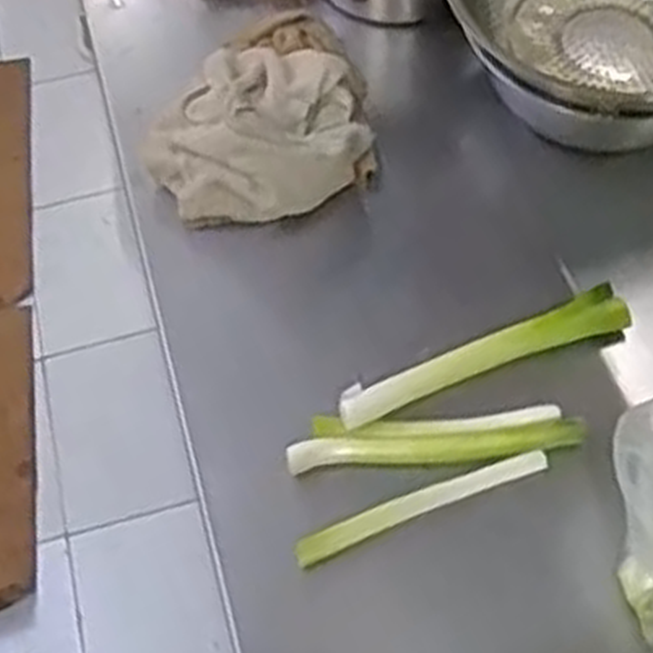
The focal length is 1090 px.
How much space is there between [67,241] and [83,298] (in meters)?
0.122

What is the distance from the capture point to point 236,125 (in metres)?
0.769

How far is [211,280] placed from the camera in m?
0.804

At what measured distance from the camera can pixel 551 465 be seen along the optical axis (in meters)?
0.725

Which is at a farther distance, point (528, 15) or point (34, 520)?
point (34, 520)

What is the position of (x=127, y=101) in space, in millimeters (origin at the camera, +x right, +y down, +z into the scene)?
(-173, -196, 933)

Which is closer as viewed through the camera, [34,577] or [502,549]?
[502,549]

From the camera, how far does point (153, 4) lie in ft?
3.220

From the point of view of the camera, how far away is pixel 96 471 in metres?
1.666

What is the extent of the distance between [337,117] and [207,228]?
0.135 m

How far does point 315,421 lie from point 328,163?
0.665 feet

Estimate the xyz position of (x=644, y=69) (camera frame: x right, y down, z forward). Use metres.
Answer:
(0.247, -0.200, 0.834)

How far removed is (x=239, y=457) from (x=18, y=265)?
4.062 feet

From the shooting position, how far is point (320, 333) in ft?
2.526

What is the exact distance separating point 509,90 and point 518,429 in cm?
28.2

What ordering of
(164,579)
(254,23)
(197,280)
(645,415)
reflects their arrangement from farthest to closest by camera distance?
(164,579), (254,23), (197,280), (645,415)

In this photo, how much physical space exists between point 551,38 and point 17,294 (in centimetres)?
122.1

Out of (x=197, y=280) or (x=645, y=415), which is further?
(x=197, y=280)

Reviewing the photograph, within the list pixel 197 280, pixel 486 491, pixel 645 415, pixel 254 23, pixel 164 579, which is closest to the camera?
pixel 645 415

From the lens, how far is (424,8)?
94.5 centimetres

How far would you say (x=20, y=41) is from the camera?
212.2 cm

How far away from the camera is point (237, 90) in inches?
32.99

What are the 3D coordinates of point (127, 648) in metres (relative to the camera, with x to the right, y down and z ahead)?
(-0.276, 0.443, 1.558)
